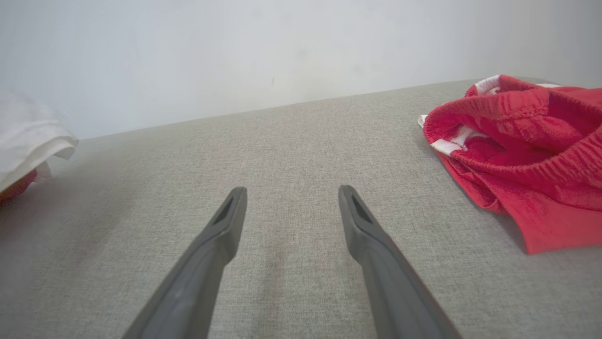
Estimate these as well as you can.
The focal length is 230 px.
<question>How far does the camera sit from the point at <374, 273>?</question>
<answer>7.4 cm</answer>
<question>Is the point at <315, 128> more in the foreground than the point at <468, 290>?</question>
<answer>no</answer>
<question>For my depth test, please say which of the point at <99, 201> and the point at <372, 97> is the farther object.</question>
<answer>the point at <372, 97></answer>
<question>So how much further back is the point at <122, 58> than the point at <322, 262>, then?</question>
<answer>33.6 cm</answer>
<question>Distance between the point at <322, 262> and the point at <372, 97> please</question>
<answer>26.2 cm</answer>
